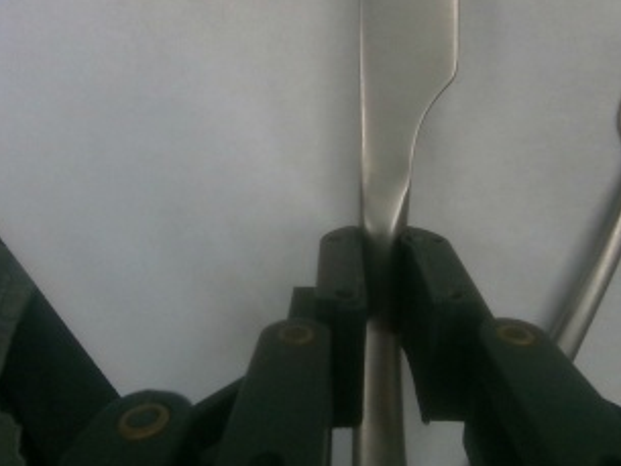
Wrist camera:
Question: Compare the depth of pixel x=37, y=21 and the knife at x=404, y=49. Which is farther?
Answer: My answer is pixel x=37, y=21.

